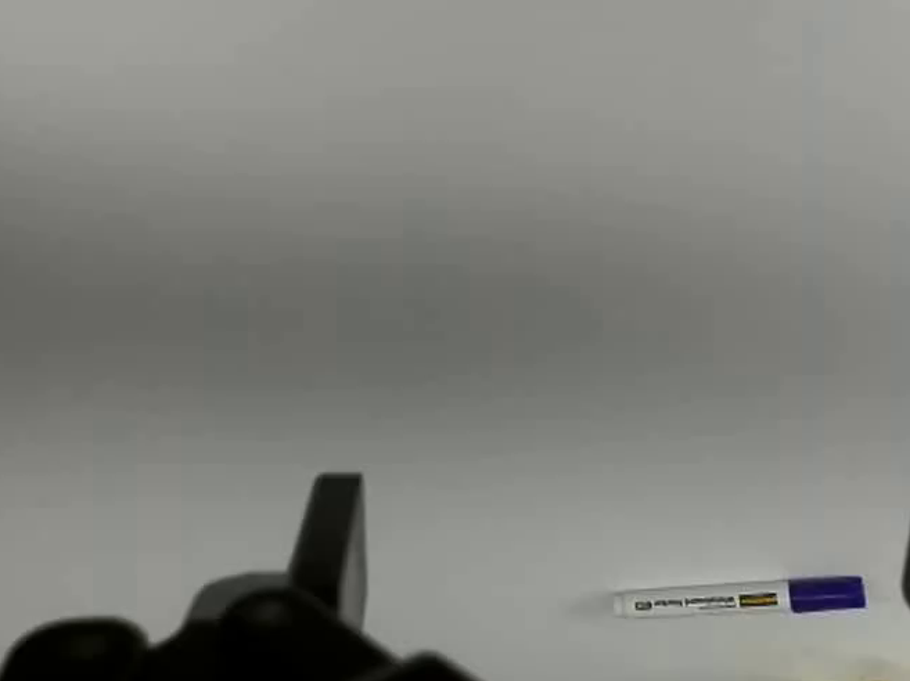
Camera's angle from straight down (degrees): 27
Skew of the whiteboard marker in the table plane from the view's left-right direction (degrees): 14
